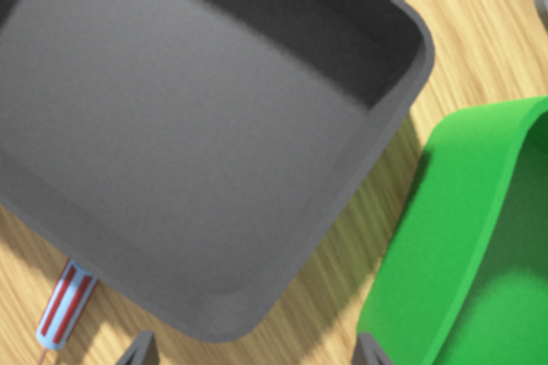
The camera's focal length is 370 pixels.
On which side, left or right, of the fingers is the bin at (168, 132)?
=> I'd say left.
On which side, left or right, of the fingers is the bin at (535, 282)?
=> I'd say right.
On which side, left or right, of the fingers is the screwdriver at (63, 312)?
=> I'd say left.
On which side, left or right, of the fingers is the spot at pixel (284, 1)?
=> I'd say right.
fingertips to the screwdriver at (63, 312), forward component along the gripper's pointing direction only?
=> 66 mm forward.
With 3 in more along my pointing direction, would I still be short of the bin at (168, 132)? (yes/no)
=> yes
